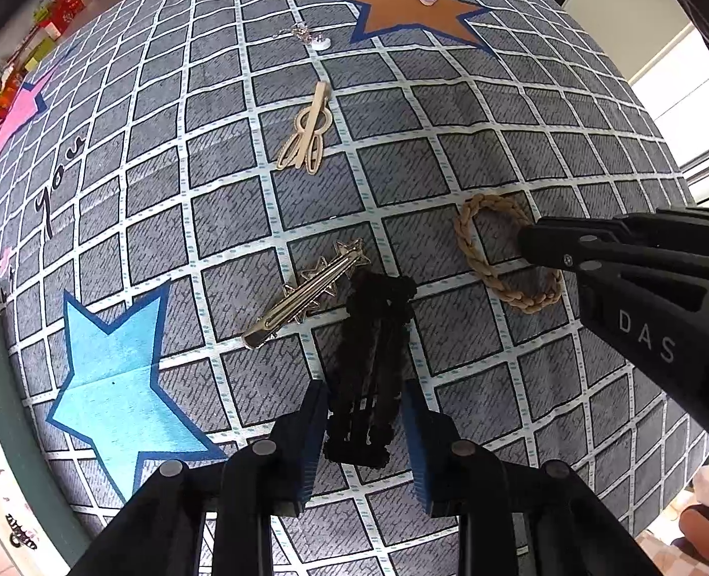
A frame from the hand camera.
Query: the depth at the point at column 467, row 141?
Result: ~16.1 centimeters
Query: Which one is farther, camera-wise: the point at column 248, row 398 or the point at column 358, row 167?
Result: the point at column 358, row 167
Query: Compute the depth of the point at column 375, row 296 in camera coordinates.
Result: ~12.7 centimeters
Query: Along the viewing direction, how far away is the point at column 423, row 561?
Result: ~11.9 centimeters
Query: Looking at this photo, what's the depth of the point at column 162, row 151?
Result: ~15.3 centimeters
